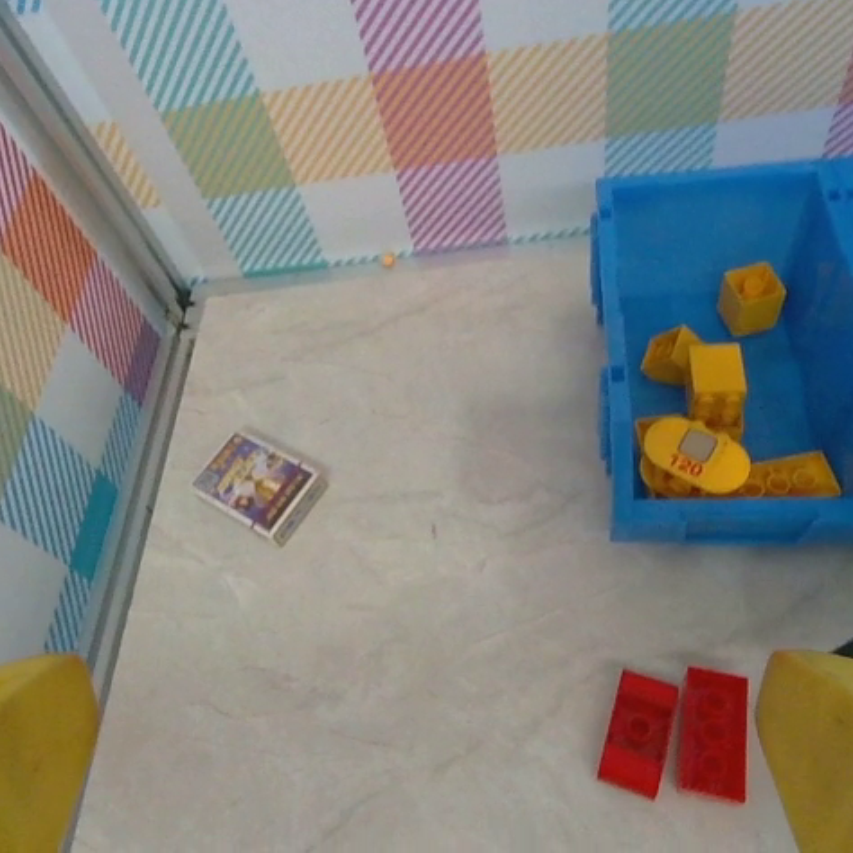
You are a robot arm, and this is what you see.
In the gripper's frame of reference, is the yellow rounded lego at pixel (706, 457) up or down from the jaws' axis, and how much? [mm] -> Down: 132 mm.
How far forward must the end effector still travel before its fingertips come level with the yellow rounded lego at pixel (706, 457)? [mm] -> Roughly 302 mm.
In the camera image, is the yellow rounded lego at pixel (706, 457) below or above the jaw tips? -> Above.
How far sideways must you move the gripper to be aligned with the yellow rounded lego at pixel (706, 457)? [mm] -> Right: 173 mm.
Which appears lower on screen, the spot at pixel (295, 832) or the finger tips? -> The spot at pixel (295, 832).
